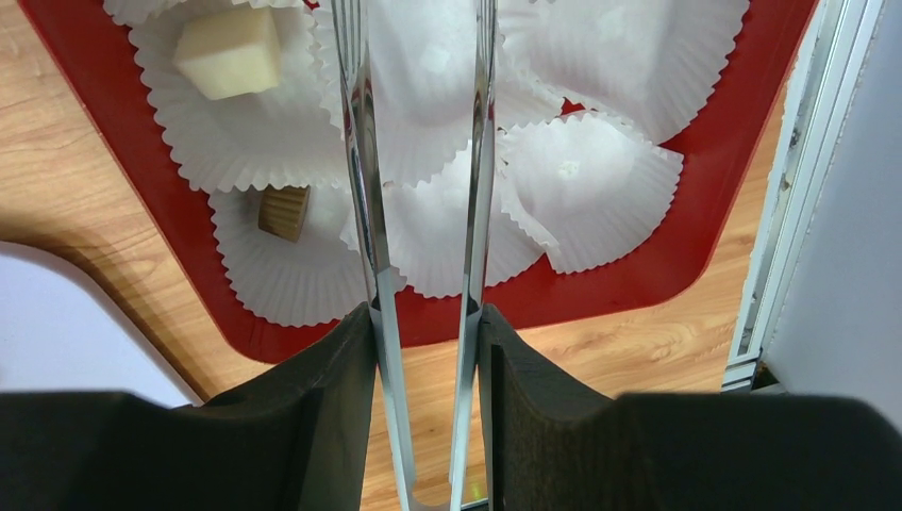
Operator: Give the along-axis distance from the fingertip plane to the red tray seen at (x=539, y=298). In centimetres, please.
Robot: I'd say 2.9 cm.
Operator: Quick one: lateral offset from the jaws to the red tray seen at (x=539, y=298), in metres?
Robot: About 0.045 m right, I think.
